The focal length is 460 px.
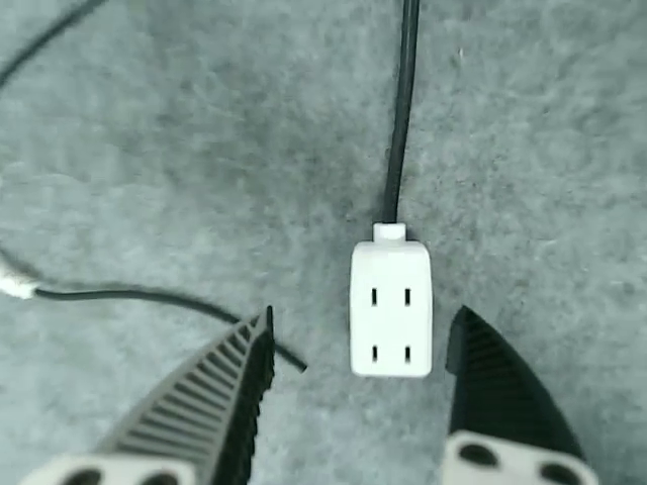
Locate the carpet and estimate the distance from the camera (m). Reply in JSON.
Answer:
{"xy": [152, 152], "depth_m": 0.182}

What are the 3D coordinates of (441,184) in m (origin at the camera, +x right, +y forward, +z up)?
(0.045, 0.170, 0.022)

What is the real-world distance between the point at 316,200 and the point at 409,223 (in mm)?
37

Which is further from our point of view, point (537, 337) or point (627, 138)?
point (537, 337)

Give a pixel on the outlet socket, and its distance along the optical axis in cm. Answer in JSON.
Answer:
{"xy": [390, 309], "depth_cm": 15.7}

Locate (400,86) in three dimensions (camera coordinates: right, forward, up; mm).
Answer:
(28, 158, 55)

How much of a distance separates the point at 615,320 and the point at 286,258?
0.434 feet

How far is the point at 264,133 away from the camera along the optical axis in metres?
0.17

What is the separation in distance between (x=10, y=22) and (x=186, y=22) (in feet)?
0.23

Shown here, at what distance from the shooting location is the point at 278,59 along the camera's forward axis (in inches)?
6.41

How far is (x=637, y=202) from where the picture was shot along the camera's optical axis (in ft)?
0.53

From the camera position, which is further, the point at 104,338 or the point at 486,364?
the point at 104,338

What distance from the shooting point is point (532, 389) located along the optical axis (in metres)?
0.09

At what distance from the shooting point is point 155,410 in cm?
8.8

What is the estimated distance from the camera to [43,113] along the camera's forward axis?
183 millimetres

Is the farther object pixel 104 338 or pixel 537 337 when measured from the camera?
pixel 104 338

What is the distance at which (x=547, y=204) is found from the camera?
16.7 cm

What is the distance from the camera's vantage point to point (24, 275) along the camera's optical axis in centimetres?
21.3

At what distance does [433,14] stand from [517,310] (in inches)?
4.54
